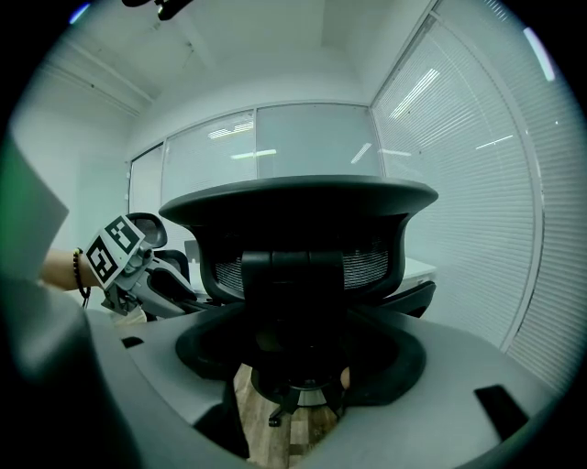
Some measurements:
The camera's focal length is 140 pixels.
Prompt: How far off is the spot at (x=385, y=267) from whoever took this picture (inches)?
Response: approx. 4.0 inches

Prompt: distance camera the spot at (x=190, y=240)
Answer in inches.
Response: approx. 50.2 inches

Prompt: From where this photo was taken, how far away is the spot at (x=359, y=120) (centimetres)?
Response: approx. 118.4 centimetres

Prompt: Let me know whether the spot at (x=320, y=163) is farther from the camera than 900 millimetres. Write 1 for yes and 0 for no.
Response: 1

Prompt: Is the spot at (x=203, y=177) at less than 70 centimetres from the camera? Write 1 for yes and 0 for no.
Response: 0

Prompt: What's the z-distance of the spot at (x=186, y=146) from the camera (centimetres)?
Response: approx. 124.4 centimetres

